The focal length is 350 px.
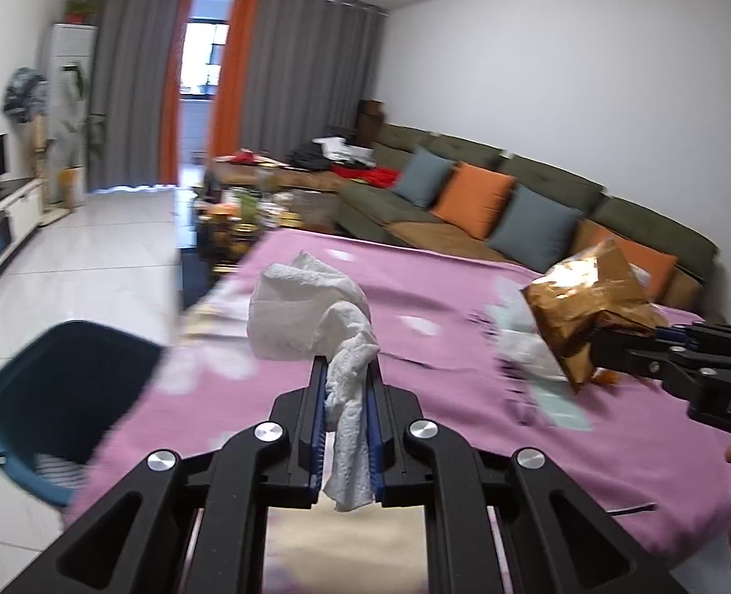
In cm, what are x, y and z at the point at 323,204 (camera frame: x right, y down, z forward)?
(-14.6, -32.6, 120.6)

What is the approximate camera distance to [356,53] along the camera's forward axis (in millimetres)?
3338

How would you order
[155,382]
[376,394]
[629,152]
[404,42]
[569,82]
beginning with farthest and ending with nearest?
[404,42], [569,82], [629,152], [155,382], [376,394]

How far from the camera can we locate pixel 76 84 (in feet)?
6.115

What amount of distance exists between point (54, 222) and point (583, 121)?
156.66 inches

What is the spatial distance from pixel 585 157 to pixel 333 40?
302.7 cm

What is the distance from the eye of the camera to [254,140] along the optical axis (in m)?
3.400

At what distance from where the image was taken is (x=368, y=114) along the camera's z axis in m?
3.461

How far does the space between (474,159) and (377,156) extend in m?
1.137

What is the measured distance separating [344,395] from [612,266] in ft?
0.475

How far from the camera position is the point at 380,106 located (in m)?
3.497

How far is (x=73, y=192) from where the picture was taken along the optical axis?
7.316 ft

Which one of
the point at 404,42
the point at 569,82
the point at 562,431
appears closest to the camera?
the point at 562,431

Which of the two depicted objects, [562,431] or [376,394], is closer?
[376,394]

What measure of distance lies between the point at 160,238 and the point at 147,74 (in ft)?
6.604

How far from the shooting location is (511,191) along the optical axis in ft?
5.930

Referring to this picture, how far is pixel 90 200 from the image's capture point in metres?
2.553

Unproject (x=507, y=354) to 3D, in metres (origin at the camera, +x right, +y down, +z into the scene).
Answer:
(0.135, 0.056, 0.310)

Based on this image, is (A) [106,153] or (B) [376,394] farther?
(A) [106,153]

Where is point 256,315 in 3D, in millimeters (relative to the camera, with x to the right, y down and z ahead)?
(-40, 7, 124)

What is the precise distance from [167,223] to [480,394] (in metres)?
2.717

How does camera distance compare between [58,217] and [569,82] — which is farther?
[58,217]

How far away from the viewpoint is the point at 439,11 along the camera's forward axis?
2.503m
